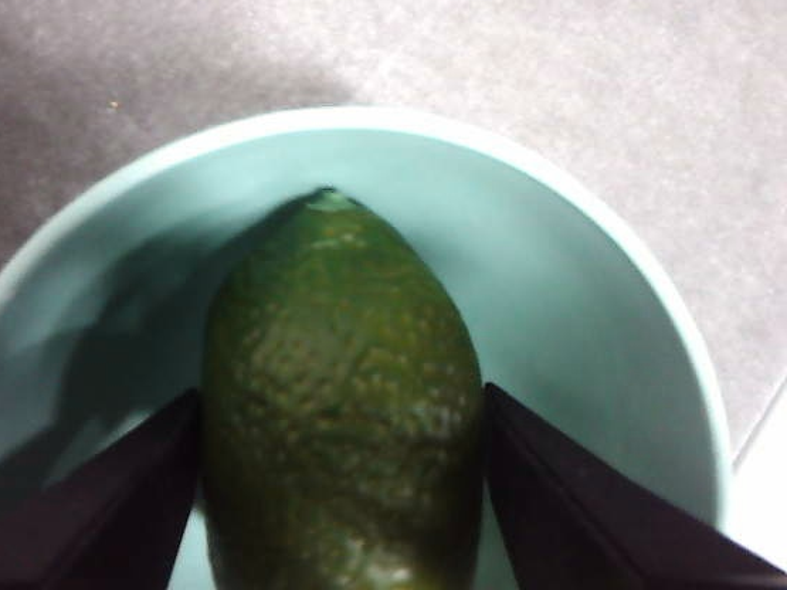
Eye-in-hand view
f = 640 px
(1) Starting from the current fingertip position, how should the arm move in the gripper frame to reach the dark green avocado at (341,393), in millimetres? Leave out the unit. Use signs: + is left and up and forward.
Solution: [1, 21, -29]
